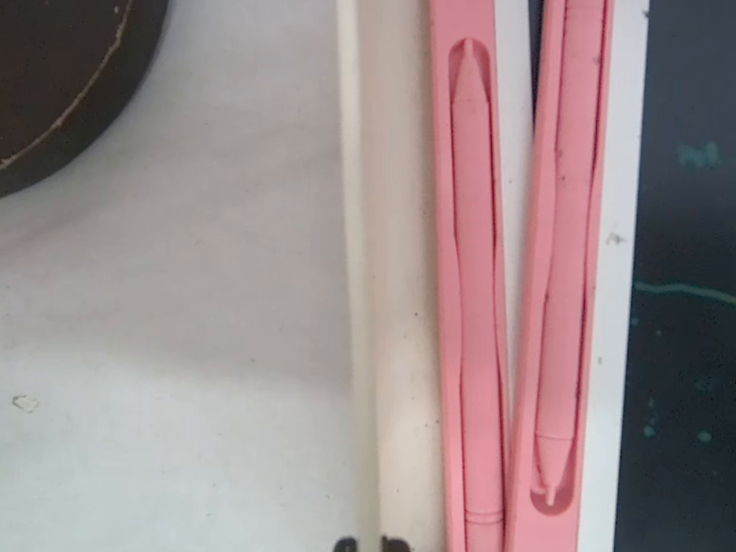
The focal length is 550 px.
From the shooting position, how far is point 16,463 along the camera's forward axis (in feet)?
0.446

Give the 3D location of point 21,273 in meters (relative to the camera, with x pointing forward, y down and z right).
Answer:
(0.135, -0.001, -0.086)

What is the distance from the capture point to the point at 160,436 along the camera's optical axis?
138 mm

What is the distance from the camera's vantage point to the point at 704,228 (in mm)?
123

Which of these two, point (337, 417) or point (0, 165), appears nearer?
point (0, 165)

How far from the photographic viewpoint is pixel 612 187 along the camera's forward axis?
0.122m

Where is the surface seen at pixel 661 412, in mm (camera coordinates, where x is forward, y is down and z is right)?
(124, 28, 65)

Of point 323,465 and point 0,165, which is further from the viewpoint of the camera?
point 323,465

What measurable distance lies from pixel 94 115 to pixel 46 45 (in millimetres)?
16

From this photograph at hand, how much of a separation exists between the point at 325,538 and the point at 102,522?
55 millimetres

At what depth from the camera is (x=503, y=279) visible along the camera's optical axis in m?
0.125

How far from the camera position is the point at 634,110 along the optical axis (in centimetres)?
12.2

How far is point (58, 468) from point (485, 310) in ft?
0.363

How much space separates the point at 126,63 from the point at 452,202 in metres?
0.080

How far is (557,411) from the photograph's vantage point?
0.402 feet

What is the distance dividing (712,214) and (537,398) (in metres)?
0.055

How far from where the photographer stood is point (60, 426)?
0.136m

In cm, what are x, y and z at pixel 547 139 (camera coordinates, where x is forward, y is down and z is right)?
(12.1, -2.9, 4.0)

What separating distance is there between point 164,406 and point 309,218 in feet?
0.187

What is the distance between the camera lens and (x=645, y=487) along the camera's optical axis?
12.4 cm
